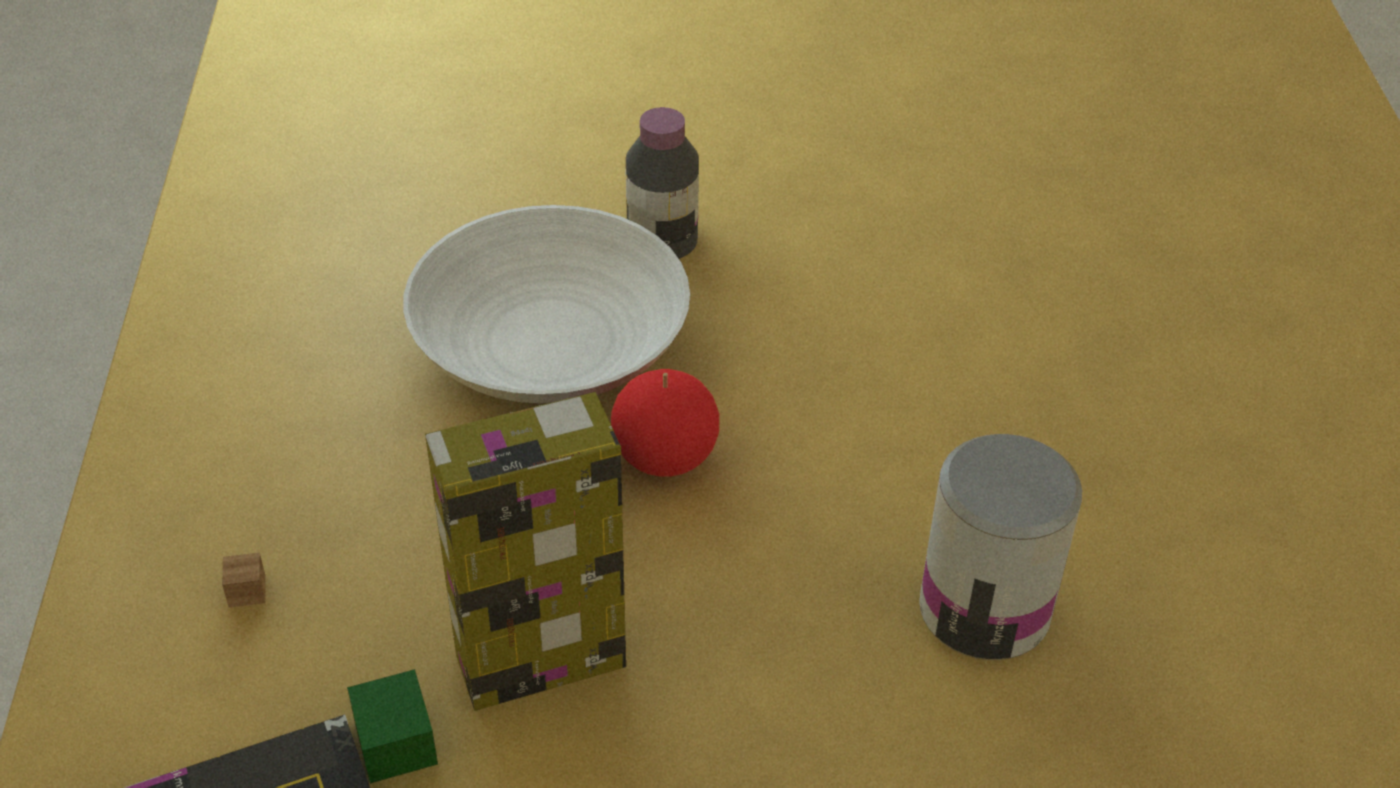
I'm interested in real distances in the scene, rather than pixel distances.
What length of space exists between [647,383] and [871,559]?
167 mm

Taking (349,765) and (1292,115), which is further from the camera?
(1292,115)

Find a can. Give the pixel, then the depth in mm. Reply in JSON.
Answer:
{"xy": [998, 545], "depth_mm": 873}

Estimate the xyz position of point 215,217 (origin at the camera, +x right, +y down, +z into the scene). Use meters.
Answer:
(-0.343, -0.125, 1.210)

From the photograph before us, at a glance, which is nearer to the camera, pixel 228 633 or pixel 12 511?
pixel 228 633

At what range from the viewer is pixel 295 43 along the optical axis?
1368 mm

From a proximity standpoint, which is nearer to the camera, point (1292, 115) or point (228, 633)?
point (228, 633)

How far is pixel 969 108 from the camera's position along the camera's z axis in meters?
1.318

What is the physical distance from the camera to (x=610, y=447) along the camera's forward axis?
812 millimetres

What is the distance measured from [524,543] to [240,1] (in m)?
0.758

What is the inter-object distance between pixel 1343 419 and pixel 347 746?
643 mm

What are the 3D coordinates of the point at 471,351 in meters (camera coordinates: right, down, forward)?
(-0.148, -0.027, 1.106)

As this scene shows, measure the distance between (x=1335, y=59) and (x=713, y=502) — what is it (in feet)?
2.288

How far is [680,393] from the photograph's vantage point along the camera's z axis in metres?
1.005

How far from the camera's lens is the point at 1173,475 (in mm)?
1045

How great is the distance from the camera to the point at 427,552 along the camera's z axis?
99.3 centimetres

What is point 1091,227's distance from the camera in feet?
3.991

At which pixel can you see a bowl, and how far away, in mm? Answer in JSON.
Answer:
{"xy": [546, 302], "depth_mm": 1144}

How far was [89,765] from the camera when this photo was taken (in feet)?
2.911
